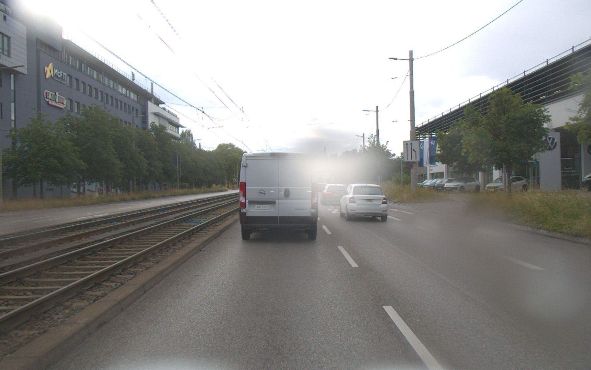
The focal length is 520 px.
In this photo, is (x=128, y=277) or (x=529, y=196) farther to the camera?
(x=529, y=196)

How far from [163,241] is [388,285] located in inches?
319

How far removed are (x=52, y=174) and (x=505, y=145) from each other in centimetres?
3909

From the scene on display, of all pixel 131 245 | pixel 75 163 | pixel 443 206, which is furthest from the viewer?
pixel 75 163

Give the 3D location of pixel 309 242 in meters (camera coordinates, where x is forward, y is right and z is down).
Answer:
(13.24, 0.35, 1.37)

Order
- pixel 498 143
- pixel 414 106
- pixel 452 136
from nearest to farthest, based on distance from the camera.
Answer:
pixel 498 143
pixel 414 106
pixel 452 136

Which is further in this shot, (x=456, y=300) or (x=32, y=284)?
(x=32, y=284)

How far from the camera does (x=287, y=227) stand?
1253 cm

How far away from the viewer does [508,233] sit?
1606 centimetres

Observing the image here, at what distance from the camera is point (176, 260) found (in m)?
9.24

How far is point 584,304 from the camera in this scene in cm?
674

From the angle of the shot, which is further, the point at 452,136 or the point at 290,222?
the point at 452,136

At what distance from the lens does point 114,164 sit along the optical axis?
188 feet

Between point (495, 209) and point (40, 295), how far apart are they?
1824 cm

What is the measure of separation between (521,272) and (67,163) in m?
45.4

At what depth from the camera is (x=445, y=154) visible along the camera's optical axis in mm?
56486

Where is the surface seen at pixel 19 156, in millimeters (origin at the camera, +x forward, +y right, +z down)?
(47914, -25317, -2493)

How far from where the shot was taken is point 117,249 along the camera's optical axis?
12227 mm

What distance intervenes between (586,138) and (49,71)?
7306 centimetres

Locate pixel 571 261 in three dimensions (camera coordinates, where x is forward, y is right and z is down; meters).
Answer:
(10.50, 5.53, 1.46)

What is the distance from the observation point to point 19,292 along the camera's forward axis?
25.3ft

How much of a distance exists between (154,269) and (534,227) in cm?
1330

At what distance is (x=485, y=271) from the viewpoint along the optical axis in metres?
9.10
